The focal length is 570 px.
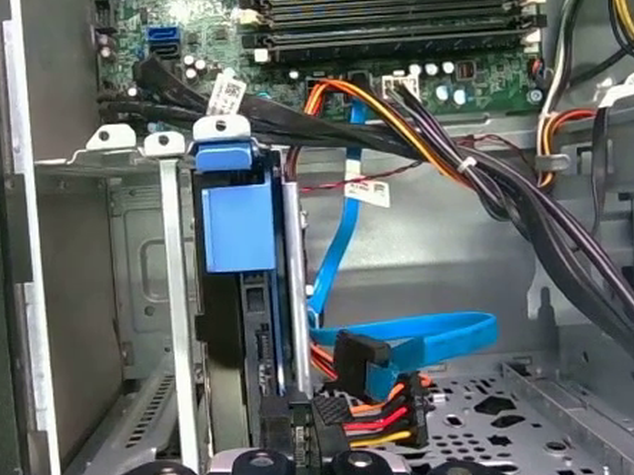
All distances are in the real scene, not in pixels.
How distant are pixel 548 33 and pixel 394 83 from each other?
0.335 ft

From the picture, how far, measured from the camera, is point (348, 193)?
0.876 feet

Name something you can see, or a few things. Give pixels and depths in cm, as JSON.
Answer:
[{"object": "disk", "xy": [235, 221], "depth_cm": 17.3}]

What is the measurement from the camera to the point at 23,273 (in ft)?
0.52

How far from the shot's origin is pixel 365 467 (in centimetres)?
11.5

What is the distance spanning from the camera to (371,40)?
295mm

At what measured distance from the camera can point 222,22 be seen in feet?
0.99

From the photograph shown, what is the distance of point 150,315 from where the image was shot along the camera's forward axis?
32.4 cm

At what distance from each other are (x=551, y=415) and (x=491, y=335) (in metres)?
0.11

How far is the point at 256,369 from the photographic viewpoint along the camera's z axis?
0.599 ft

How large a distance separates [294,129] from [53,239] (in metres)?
0.11

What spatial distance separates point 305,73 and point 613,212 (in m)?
0.16

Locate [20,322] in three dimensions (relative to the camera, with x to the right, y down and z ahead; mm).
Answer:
(-86, 25, 159)

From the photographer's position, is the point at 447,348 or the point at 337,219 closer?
the point at 447,348

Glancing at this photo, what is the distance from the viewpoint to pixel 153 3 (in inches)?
11.70

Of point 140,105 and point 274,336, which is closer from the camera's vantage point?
point 274,336

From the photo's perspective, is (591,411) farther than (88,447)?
Yes

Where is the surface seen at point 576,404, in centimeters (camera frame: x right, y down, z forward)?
(13.0, 8.4, 30.4)
